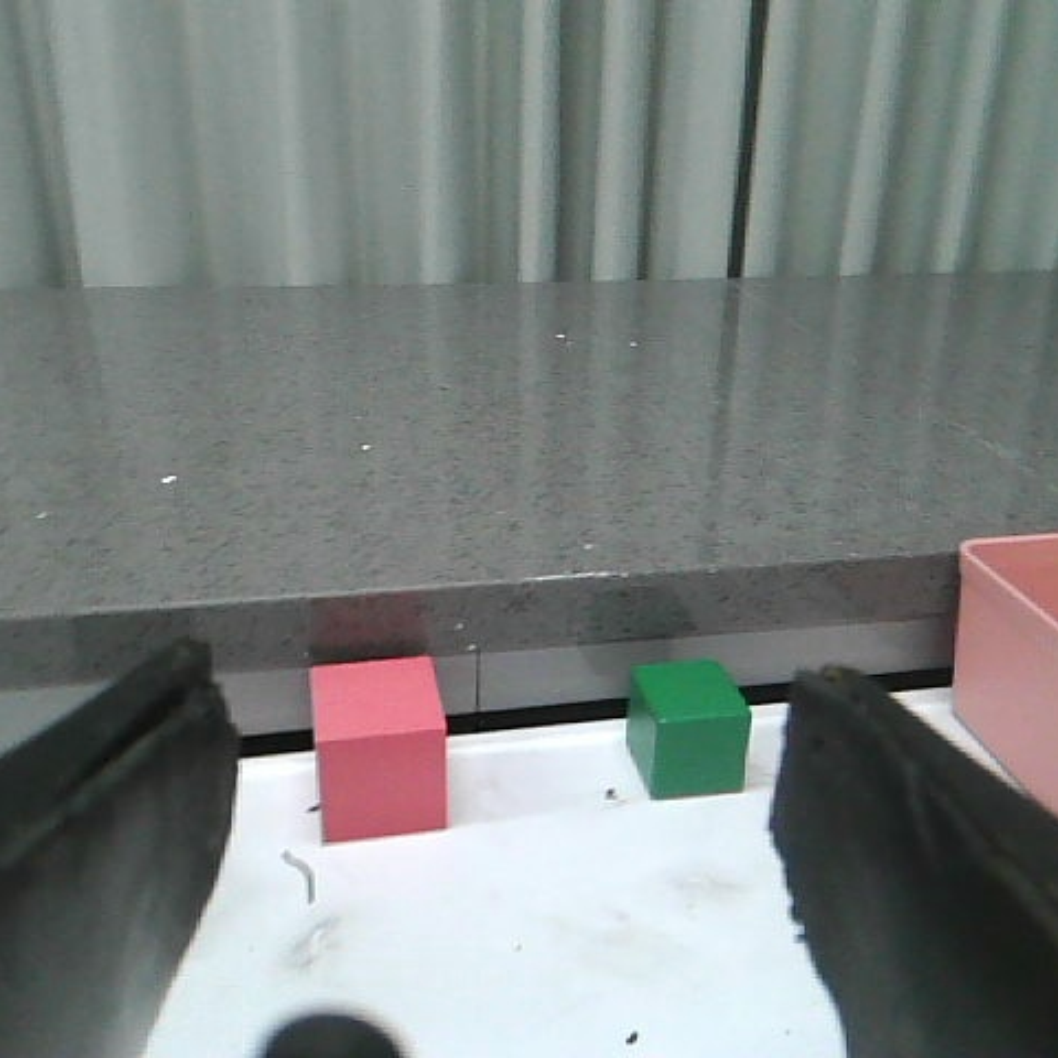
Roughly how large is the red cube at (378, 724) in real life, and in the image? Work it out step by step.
Physical size ≈ 7.9 cm
Edge pixels: (373, 663), (388, 834)
Size in the image = √((388 − 373)² + (834 − 663)²) = 172 px
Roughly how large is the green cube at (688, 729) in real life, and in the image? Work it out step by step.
Physical size ≈ 6.5 cm
Edge pixels: (684, 661), (693, 795)
Size in the image = √((693 − 684)² + (795 − 661)²) = 134 px
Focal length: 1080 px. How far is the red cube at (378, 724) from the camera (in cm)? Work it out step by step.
Depth = focal length × physical size / size in the image = 1080 × 7.9 / 172 = 49.6 cm
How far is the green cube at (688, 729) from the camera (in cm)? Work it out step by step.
Depth = focal length × physical size / size in the image = 1080 × 6.5 / 134 = 52.4 cm
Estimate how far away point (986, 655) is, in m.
0.564
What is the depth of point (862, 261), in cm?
118.0
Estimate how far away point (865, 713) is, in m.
0.096
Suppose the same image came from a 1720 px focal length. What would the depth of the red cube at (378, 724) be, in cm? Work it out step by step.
Depth = focal length × physical size / size in the image = 1720 × 7.9 / 172 = 79.0 cm
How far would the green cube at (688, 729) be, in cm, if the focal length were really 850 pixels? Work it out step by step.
Depth = focal length × physical size / size in the image = 850 × 6.5 / 134 = 41.2 cm
